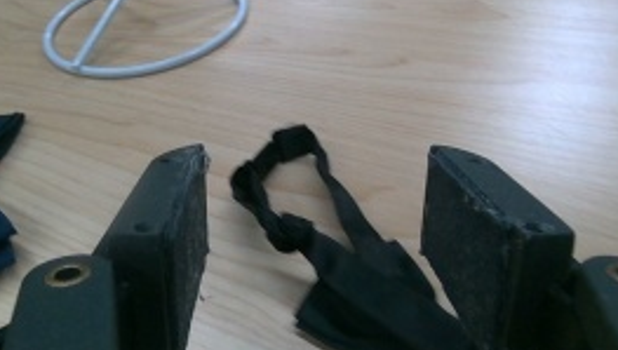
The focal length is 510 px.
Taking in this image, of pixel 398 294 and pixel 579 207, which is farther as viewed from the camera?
pixel 579 207

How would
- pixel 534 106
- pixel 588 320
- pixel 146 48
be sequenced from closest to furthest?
1. pixel 588 320
2. pixel 534 106
3. pixel 146 48

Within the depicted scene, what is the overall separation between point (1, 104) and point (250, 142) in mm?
153

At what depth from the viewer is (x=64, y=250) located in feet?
0.669

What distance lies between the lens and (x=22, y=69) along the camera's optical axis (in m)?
0.303

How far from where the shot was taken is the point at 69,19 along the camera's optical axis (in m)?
0.345

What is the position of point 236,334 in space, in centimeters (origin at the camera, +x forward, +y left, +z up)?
(17.5, 2.5, -5.5)

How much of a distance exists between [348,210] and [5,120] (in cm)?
18.3

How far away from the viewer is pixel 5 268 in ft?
0.650

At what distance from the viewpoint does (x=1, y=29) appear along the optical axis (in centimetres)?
34.4

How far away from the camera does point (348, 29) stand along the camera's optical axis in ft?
1.012

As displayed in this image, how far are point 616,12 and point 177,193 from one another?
314mm

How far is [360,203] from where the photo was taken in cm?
21.4

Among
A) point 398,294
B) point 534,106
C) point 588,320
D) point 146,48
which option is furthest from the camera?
point 146,48

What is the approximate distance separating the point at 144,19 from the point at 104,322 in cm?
31.7

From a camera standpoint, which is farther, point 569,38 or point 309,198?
point 569,38

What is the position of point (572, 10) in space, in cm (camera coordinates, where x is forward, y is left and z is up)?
(30.8, -15.5, 9.8)

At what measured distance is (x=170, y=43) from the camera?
1.023 feet

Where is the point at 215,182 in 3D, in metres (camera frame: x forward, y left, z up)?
(0.226, 0.042, -0.003)

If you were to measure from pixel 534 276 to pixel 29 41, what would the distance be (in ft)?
1.153

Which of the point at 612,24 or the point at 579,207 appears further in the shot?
the point at 612,24

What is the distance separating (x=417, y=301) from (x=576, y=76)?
0.557 feet

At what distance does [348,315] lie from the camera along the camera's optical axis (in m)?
0.168
